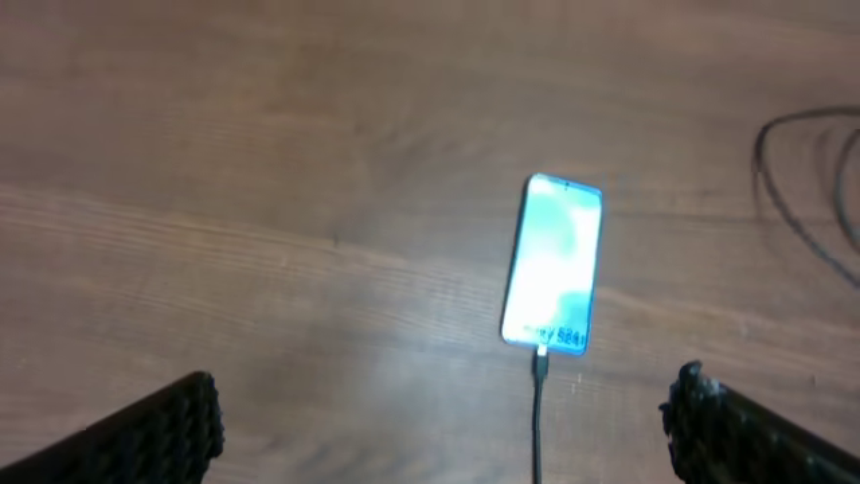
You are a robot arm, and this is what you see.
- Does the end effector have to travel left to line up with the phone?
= No
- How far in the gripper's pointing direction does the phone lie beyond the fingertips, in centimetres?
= 28.2
